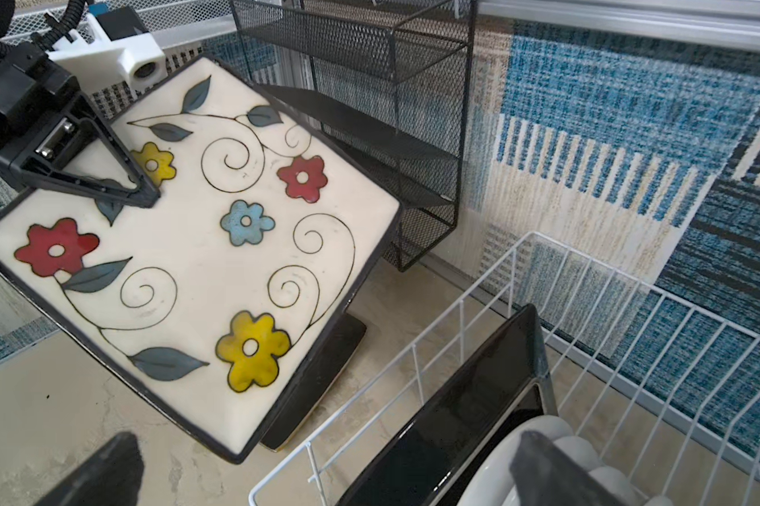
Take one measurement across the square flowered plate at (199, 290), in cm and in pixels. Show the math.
Physical size ≈ 21.8 cm
Edge pixels: (100, 360), (297, 121)
Size in pixels = √((297 - 100)² + (360 - 121)²) = 310 px
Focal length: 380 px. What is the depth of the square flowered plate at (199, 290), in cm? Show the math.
Depth = focal length · physical size / size in pixels = 380 · 21.8 / 310 = 26.7 cm
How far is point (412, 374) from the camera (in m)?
0.520
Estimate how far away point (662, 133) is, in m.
0.368
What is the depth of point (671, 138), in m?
0.364
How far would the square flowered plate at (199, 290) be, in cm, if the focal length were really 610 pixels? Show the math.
Depth = focal length · physical size / size in pixels = 610 · 21.8 / 310 = 42.9 cm
